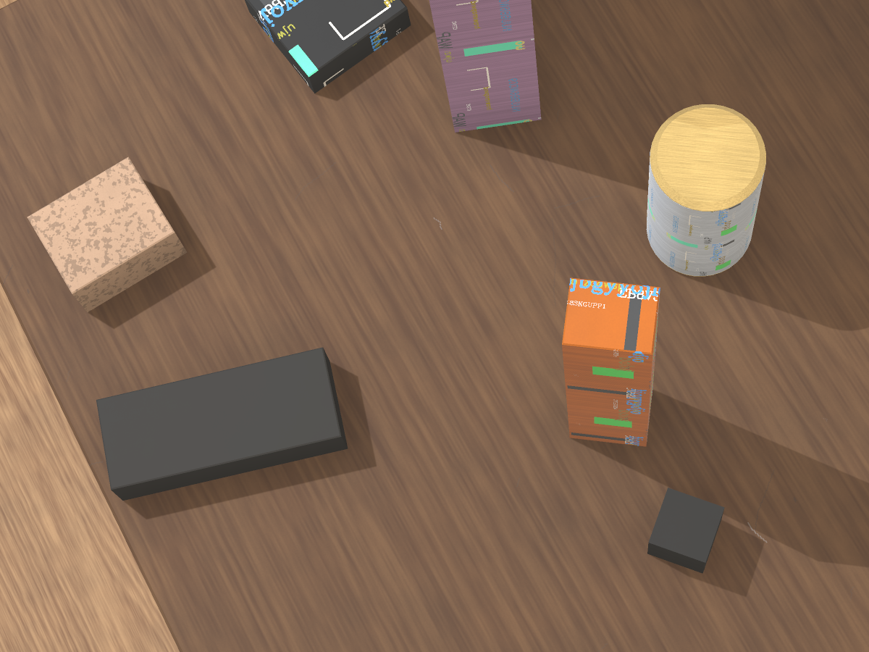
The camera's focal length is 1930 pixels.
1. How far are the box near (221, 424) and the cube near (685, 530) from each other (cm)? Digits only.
28.6
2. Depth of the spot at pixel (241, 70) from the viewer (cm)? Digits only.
127.6
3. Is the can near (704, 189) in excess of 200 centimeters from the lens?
no
